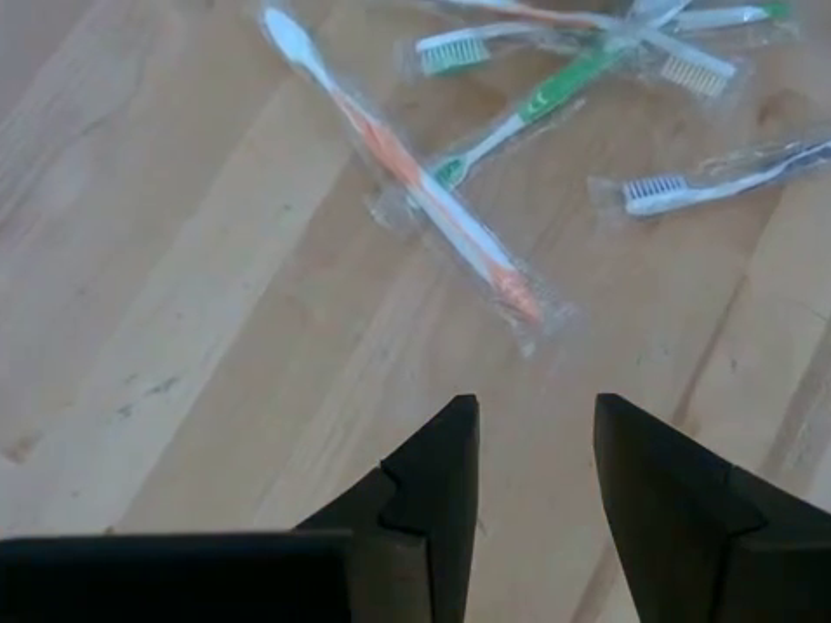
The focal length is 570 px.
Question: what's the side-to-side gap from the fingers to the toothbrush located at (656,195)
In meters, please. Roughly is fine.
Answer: Best guess: 0.07 m to the right.

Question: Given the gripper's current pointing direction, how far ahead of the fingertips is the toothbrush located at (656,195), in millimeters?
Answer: Approx. 168 mm.

